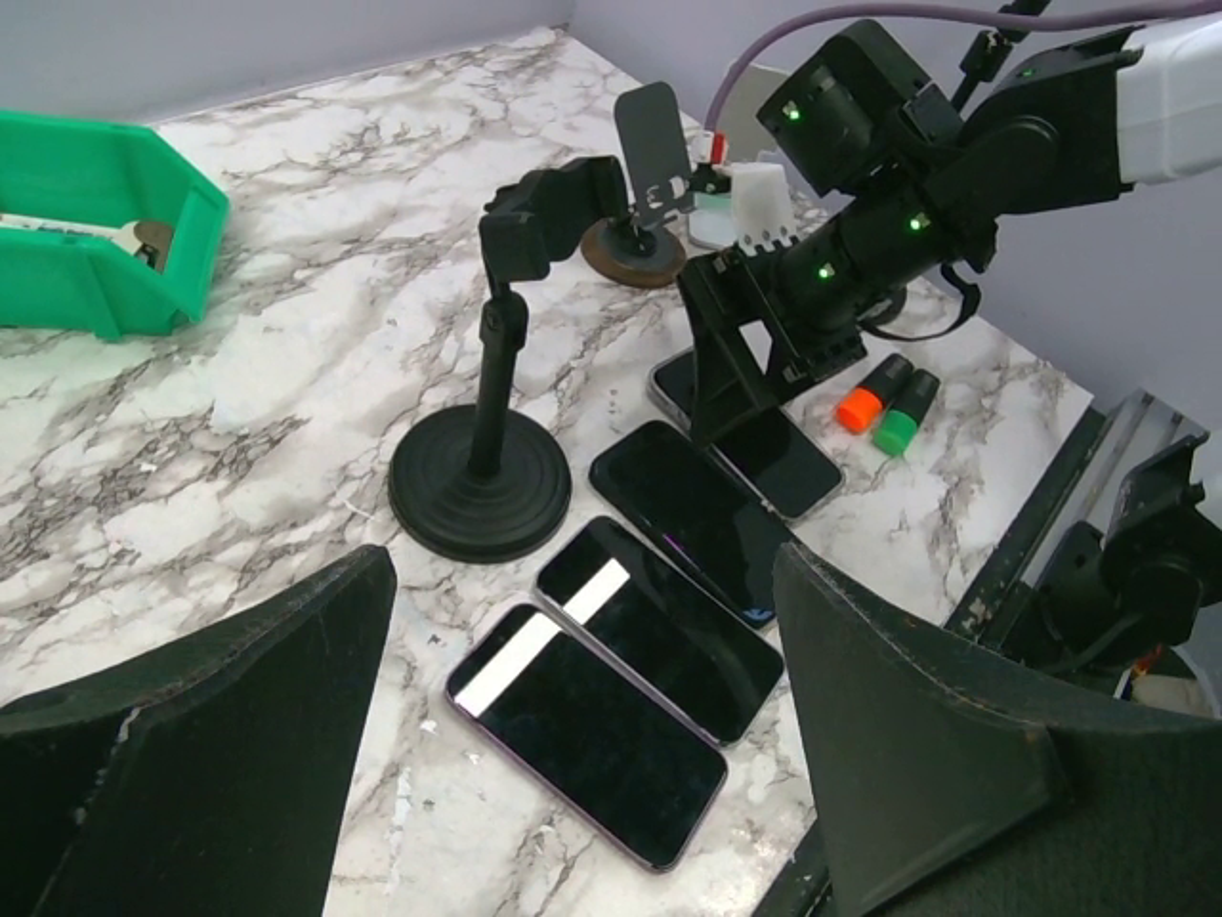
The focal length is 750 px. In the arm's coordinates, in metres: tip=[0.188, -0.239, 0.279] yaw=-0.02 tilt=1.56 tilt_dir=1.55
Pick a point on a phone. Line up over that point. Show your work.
Phone: pixel (548, 702)
Spot straight below the gripper: (477, 857)
Gap right in the picture ≈ 0.028 m
Gap up in the picture ≈ 0.074 m
Picture right, in the arm's axes = (cos(yaw), sin(yaw)) = (cos(-0.02), sin(-0.02)) = (1.000, -0.020)
Picture up, in the arm's axes = (-sin(yaw), cos(yaw)) = (0.020, 1.000)
Move = gap right * picture right + gap up * picture up = 0.028 * (1.000, -0.020) + 0.074 * (0.020, 1.000) = (0.029, 0.073) m
New position = tip + move = (0.188, -0.239) + (0.029, 0.073) = (0.217, -0.166) m
Distance to move = sqrt(0.029^2 + 0.073^2) = 0.079 m
Lined up already (within 0.02 m)? 0.079 >= 0.02, so no
